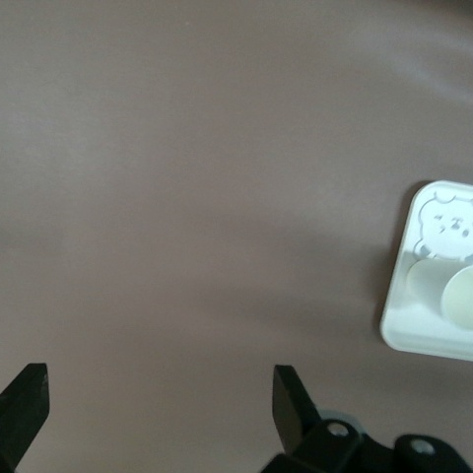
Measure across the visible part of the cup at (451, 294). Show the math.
Actual span ≈ 6.4 cm
Edges: (448, 320), (456, 262)
Span in pixels = √((456 − 448)² + (320 − 262)²) = 59 px
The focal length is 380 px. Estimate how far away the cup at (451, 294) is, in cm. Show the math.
Distance from the camera = focal length × actual span ÷ span in pixels = 380 × 6.4 ÷ 59 = 41.2 cm
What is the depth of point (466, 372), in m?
0.52
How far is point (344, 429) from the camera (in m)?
0.10
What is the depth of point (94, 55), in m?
0.44
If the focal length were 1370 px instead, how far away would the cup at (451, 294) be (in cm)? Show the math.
Distance from the camera = focal length × actual span ÷ span in pixels = 1370 × 6.4 ÷ 59 = 148.6 cm
